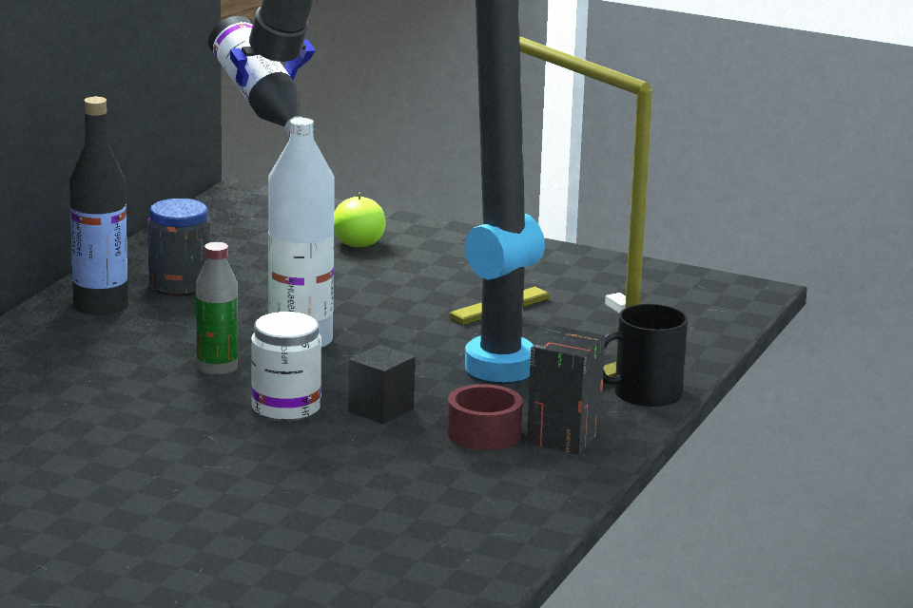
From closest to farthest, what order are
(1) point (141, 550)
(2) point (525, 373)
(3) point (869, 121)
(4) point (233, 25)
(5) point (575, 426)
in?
(1) point (141, 550), (5) point (575, 426), (2) point (525, 373), (4) point (233, 25), (3) point (869, 121)

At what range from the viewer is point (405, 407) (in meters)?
3.310

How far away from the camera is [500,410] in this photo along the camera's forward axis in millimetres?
3284

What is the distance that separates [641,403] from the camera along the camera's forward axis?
132.02 inches

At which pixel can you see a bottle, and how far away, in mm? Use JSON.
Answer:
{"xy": [262, 73], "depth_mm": 3599}

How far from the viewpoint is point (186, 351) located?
3.475m

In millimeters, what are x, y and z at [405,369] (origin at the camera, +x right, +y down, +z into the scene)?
(-65, 83, 3287)

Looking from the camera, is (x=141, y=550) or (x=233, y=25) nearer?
(x=141, y=550)

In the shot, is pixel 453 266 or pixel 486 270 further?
pixel 453 266

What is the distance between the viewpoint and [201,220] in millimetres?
3624

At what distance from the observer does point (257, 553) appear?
295.2 cm

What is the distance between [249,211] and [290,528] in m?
1.052

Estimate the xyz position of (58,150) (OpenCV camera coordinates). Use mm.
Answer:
(-563, -217, 3654)

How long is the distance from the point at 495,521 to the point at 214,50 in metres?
0.962

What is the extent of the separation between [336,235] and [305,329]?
23.53 inches

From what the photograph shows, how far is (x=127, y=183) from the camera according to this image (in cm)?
385.2

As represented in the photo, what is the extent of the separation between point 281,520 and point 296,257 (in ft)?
1.689

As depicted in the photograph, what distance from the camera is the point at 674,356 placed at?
3.336 meters
